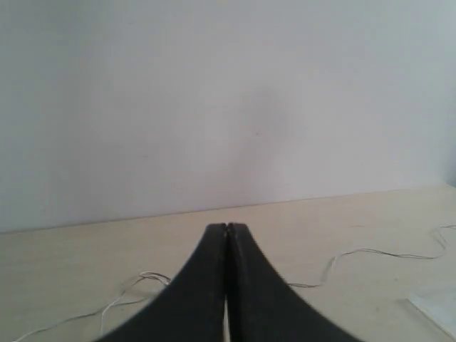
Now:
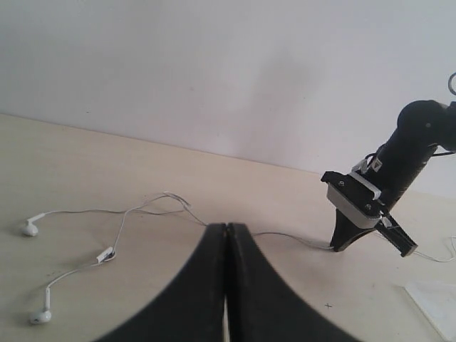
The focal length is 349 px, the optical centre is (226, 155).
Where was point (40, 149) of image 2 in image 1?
[0, 267]
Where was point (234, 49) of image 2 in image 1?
[176, 108]
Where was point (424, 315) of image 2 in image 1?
[434, 323]
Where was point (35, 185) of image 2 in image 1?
[0, 310]
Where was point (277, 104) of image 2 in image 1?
[234, 147]
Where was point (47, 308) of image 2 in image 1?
out of view
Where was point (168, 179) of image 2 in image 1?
[143, 256]
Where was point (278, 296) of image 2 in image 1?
on the gripper
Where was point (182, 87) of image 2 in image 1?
[135, 158]
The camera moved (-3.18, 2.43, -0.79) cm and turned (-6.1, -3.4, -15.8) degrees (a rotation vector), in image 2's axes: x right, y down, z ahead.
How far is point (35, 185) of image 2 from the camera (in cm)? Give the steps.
Same point in image 1: (0, 310)
Lens distortion: small
Corrected for the turn = (0, 310) rotated by (6.1, 3.4, 15.8) degrees = (8, 204)
Disparity in x = 8 - 35 = -27 px
Pixels from centre = 8 - 226 = -218 px
Depth = (focal length * move right - pixels from centre * move ahead) / disparity = (349 * (-3.18) - (-218) * (-0.79)) / (-27) = (-1109.82 - 172.22) / (-27) = -1282.04 / (-27) = 47.5 cm
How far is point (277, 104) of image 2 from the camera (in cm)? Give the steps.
Same point in image 1: (234, 147)
Lens distortion: small
Corrected for the turn = (234, 147) rotated by (6.1, 3.4, 15.8) degrees = (262, 115)
Disparity in x = 262 - 277 = -15 px
Pixels from centre = 262 - 226 = 36 px
Depth = (focal length * move right - pixels from centre * move ahead) / disparity = (349 * (-3.18) - 36 * (-0.79)) / (-15) = (-1109.82 - (-28.44)) / (-15) = -1081.38 / (-15) = 72.1 cm
